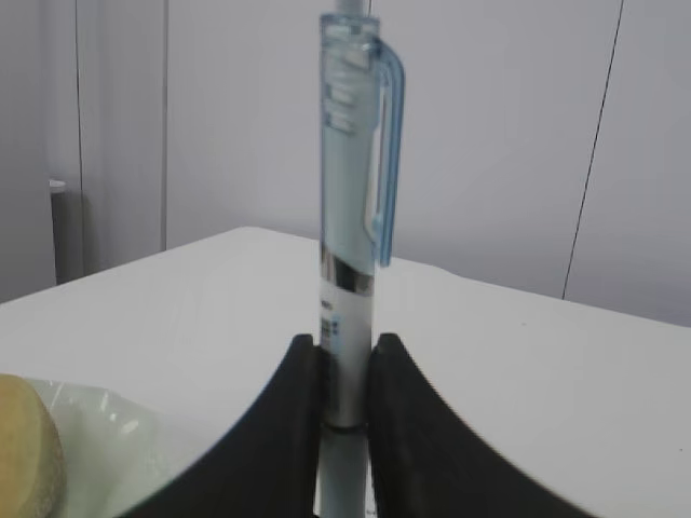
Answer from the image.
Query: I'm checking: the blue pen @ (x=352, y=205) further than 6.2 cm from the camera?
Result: Yes
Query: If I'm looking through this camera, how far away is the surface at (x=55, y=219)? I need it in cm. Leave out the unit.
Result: 155.0
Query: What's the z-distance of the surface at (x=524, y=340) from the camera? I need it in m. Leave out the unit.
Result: 0.658
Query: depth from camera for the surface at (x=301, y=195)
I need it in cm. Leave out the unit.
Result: 106.8
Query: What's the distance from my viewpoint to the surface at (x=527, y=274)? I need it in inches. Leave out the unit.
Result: 37.3
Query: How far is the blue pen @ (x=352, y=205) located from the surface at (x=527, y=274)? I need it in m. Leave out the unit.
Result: 0.906
